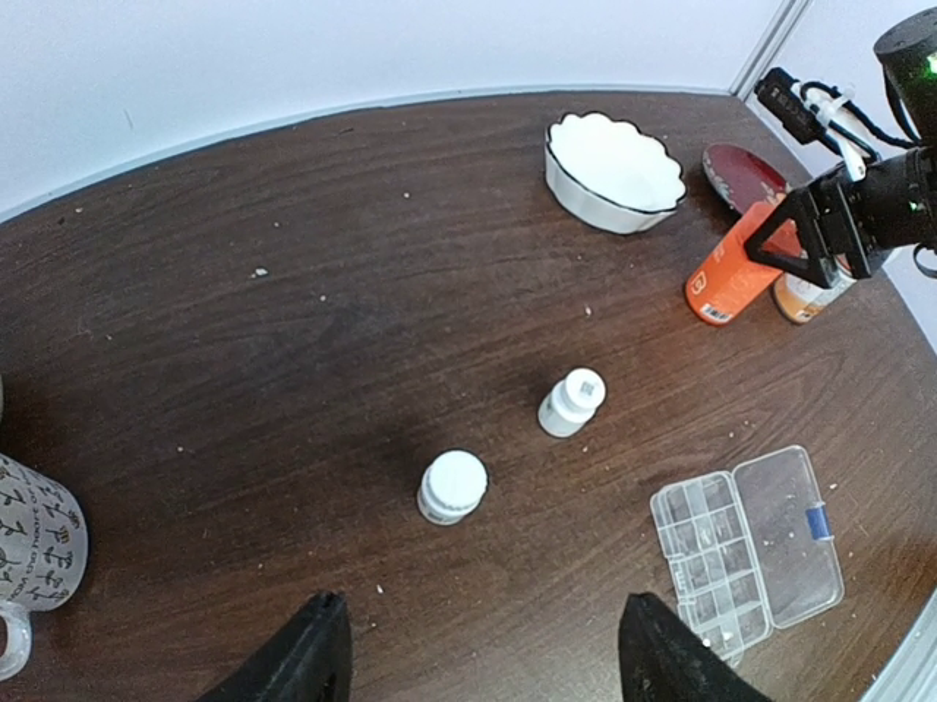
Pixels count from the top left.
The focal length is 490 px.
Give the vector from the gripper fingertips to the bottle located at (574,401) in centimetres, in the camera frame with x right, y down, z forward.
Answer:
(5.3, -3.3, 19.0)
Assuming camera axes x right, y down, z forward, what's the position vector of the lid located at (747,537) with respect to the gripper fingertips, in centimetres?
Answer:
(19.0, 7.0, 21.2)
